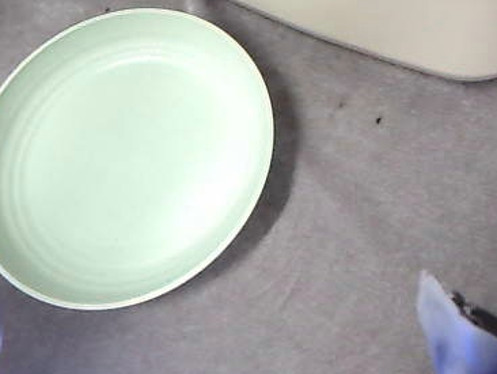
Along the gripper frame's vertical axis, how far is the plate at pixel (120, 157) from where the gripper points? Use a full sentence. For the arm to point straight at the plate at pixel (120, 157), its up/down shift in the gripper's own frame is 54 millimetres down.
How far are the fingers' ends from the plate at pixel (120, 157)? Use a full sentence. The separation between the fingertips and the plate at pixel (120, 157) measures 267 millimetres.
